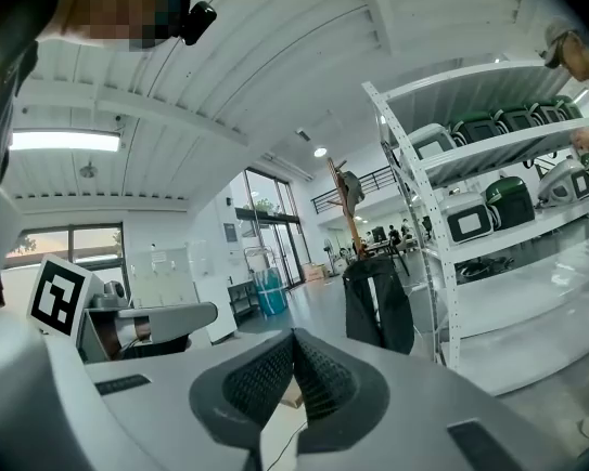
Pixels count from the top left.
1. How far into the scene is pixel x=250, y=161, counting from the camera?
Around 216 cm.
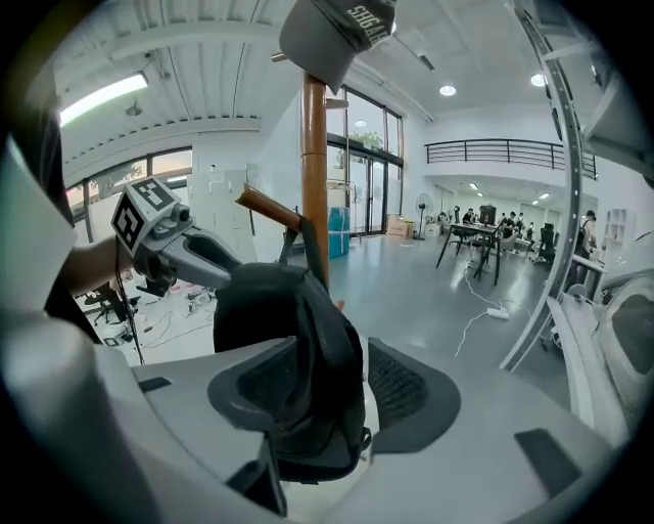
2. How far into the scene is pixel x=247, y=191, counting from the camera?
Around 10 cm.
